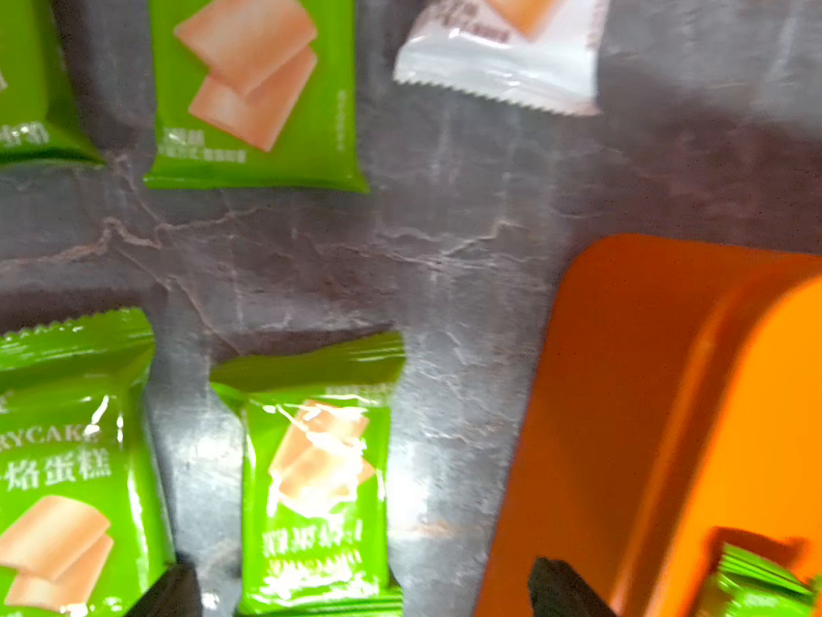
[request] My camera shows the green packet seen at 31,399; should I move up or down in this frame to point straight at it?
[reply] Up.
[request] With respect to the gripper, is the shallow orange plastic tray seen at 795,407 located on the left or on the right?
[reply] Right.
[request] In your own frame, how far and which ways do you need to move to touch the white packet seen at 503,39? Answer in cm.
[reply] 3.3 cm right; 9.4 cm up; 6.7 cm forward.
